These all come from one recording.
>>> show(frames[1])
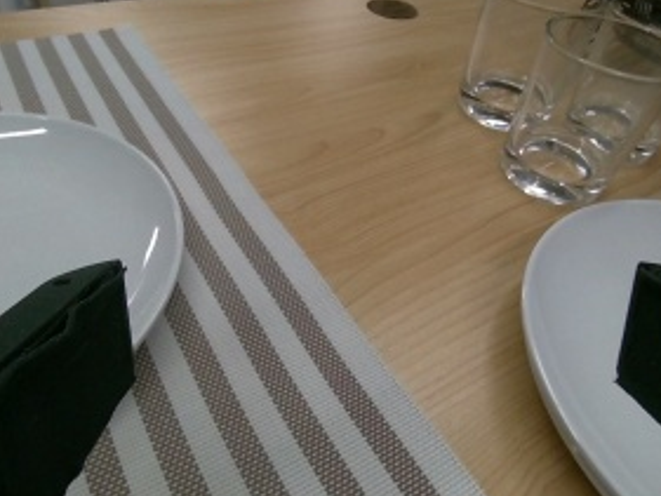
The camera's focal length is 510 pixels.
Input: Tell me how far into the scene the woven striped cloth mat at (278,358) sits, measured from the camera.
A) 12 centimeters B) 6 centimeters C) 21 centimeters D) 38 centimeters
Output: C) 21 centimeters
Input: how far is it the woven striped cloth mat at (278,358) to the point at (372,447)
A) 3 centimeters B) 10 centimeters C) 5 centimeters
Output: C) 5 centimeters
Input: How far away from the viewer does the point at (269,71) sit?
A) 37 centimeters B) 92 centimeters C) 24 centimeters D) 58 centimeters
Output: A) 37 centimeters
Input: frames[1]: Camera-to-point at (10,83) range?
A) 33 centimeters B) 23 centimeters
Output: A) 33 centimeters
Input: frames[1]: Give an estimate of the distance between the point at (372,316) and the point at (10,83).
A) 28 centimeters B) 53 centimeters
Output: A) 28 centimeters
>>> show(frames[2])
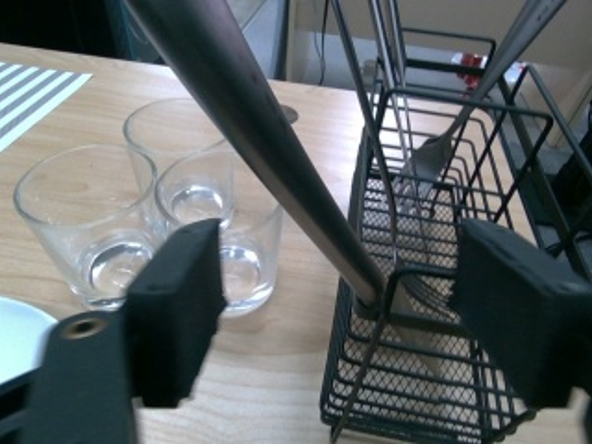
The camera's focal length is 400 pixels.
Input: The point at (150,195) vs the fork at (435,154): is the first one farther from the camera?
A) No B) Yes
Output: A) No
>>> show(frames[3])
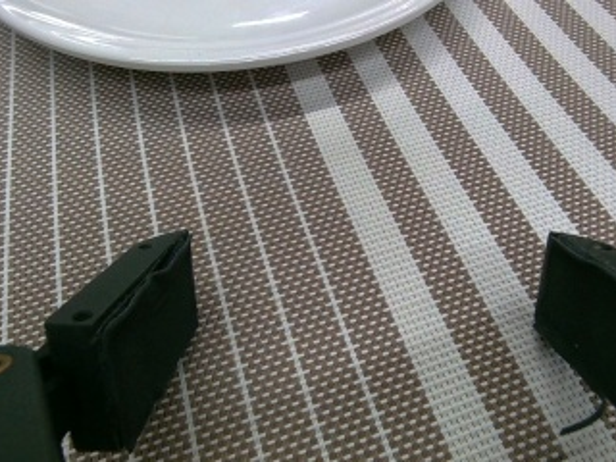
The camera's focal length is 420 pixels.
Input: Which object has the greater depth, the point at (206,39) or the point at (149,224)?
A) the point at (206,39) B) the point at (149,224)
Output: A) the point at (206,39)
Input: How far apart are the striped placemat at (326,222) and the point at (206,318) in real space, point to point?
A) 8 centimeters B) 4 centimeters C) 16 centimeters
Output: B) 4 centimeters
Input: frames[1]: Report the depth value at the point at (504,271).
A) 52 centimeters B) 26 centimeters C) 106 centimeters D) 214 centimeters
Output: B) 26 centimeters
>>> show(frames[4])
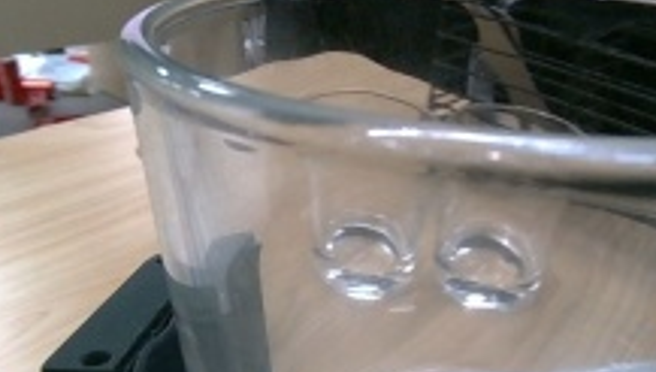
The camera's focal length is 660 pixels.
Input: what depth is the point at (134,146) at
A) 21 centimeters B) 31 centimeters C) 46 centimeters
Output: C) 46 centimeters
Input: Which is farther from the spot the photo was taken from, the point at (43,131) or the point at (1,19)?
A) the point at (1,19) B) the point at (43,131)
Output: A) the point at (1,19)
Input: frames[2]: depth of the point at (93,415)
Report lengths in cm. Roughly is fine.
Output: 5 centimeters
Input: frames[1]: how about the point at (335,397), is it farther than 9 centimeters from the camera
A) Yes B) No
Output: A) Yes
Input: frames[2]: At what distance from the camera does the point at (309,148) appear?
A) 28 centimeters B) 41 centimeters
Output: B) 41 centimeters
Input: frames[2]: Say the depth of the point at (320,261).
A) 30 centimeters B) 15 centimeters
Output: A) 30 centimeters
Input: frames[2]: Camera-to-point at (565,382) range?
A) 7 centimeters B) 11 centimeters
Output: A) 7 centimeters
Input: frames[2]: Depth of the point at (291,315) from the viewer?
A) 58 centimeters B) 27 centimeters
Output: B) 27 centimeters
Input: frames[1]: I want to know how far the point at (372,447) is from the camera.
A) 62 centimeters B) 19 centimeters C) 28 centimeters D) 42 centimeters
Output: B) 19 centimeters
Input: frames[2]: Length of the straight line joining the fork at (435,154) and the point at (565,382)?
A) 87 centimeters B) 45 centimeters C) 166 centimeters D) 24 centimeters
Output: D) 24 centimeters
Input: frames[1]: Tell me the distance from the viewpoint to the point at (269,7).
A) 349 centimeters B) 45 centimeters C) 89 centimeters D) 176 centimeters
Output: B) 45 centimeters
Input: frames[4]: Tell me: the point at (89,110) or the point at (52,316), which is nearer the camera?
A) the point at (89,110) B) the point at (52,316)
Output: B) the point at (52,316)
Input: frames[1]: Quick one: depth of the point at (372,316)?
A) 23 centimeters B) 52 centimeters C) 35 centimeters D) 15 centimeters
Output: A) 23 centimeters
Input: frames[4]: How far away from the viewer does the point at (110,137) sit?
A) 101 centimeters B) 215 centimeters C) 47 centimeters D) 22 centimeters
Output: C) 47 centimeters
